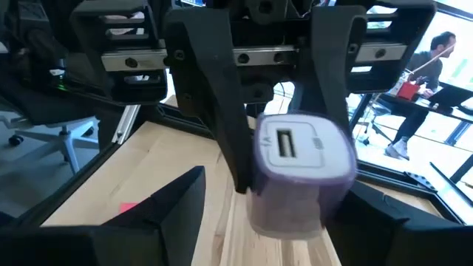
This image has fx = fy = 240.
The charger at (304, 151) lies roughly 4.3 centimetres from the fingertips.
